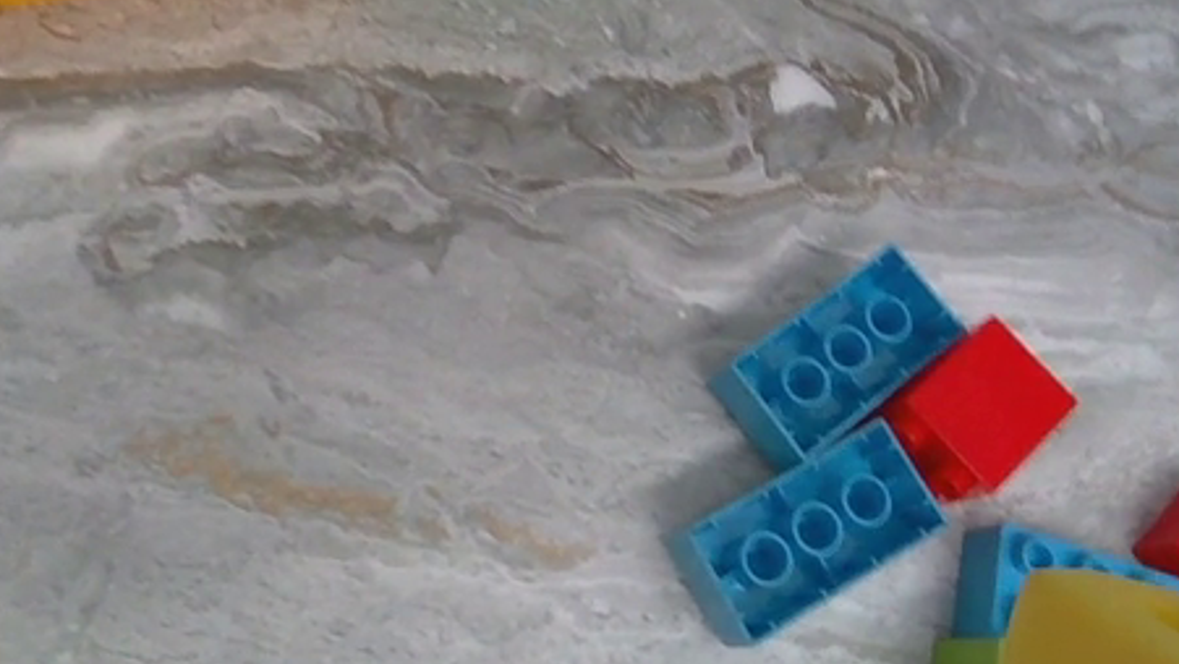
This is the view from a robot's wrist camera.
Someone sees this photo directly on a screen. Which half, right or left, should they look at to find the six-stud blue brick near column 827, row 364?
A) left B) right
B
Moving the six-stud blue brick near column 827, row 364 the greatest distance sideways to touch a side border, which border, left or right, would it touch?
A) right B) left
B
